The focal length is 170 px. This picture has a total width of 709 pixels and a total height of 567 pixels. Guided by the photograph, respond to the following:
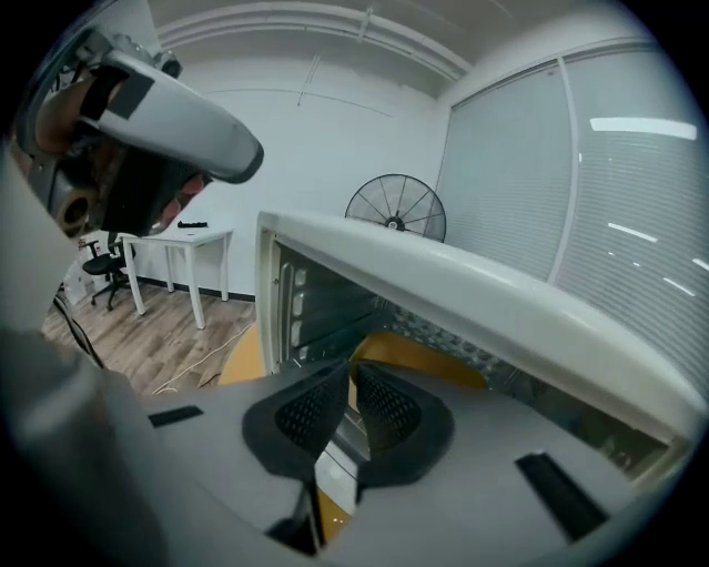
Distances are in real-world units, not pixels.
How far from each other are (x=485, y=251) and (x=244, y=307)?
6.592ft

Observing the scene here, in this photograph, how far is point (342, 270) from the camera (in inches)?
3.41

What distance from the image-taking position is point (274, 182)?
4.146ft

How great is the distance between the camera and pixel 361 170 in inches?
53.35

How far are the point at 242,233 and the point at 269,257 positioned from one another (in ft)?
5.323

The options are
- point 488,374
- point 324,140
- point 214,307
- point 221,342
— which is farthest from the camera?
point 214,307

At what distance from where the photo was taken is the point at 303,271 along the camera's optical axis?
0.585 ft

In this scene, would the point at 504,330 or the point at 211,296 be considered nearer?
the point at 504,330

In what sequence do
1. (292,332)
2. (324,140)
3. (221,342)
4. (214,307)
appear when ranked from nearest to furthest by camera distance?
(292,332) → (221,342) → (324,140) → (214,307)

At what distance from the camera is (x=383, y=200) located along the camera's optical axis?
119.6 centimetres

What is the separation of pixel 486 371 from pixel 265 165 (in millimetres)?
1837

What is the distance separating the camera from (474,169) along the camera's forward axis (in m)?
0.862

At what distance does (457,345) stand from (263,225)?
13.59 inches

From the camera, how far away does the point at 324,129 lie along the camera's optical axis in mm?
1153

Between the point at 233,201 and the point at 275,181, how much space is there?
43.7cm

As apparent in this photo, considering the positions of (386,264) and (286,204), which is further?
(286,204)

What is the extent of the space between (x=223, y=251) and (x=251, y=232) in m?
0.348

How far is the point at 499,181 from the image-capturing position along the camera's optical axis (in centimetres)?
68.7

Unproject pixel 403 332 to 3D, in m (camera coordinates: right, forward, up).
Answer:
(0.104, 0.343, -0.105)

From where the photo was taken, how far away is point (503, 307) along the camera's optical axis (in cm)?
4.3

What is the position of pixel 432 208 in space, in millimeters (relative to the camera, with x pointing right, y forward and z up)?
(567, 1090, 551)

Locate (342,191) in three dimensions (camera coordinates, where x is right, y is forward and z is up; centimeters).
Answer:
(-11.4, 140.5, 84.1)

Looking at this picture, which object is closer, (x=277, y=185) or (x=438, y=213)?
(x=438, y=213)
